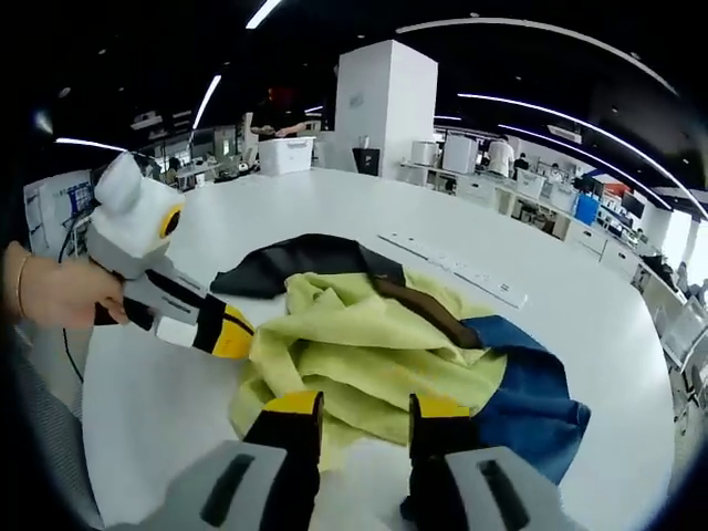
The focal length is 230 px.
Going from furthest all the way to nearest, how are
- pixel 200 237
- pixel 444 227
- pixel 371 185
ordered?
pixel 371 185
pixel 444 227
pixel 200 237

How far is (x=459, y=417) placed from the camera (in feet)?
0.26

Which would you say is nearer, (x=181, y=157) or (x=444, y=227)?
(x=444, y=227)

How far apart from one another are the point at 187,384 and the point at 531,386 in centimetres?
33.2

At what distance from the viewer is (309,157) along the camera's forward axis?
49.44 inches

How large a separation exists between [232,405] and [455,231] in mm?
538

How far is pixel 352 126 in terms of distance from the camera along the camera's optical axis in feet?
8.14

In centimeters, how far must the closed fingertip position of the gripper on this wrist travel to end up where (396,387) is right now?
4.4

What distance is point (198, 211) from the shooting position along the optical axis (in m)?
0.61

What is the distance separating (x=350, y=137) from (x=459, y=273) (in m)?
2.95

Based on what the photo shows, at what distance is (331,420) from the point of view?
153 mm

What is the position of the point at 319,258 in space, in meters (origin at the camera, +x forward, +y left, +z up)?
(0.345, 0.067, 0.040)

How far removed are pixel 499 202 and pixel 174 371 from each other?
8.511ft

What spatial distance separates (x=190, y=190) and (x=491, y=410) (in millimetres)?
1568

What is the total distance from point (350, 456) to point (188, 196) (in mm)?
1308

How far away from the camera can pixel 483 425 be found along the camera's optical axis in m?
0.14

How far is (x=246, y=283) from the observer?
283 mm

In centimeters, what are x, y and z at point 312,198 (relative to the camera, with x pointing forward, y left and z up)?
(69.8, 16.4, 27.6)

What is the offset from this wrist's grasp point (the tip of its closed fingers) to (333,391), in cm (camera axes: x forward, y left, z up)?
(3.9, 3.5, -2.7)

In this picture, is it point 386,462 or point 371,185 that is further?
point 371,185

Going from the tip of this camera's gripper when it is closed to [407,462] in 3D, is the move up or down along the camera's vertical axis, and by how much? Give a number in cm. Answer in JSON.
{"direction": "down", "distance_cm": 7.0}

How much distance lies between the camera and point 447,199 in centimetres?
82.2

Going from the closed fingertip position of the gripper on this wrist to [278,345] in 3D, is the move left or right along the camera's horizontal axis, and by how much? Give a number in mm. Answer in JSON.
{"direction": "left", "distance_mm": 69}

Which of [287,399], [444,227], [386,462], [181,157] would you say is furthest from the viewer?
[181,157]

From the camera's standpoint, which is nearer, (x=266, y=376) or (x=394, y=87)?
(x=266, y=376)

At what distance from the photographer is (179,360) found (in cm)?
17.7

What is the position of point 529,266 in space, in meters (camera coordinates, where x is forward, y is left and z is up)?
(0.406, -0.353, 0.040)
